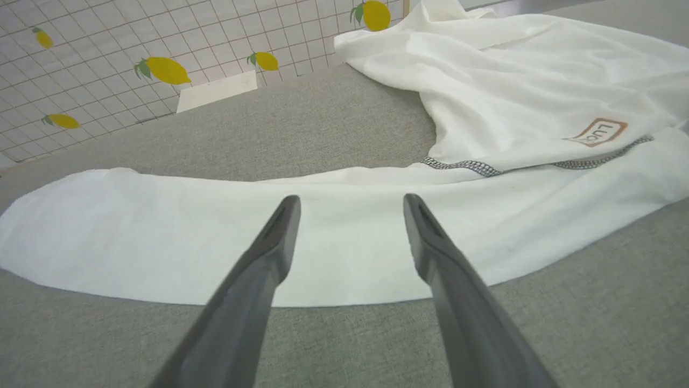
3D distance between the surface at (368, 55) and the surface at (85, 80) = 0.80 metres
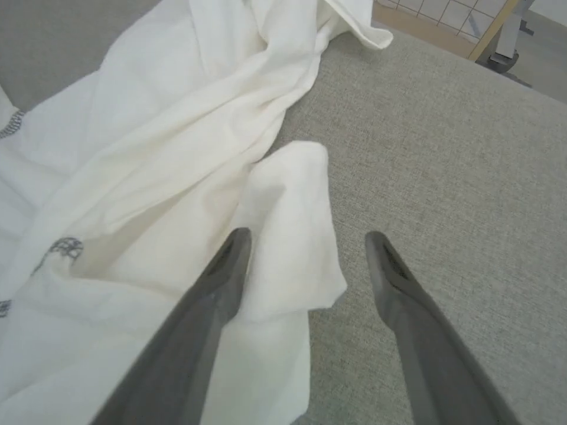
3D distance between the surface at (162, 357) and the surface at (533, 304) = 0.18 metres
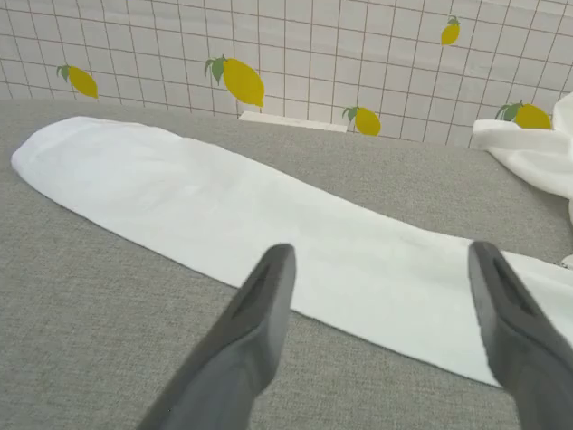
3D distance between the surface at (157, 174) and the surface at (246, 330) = 0.26 metres
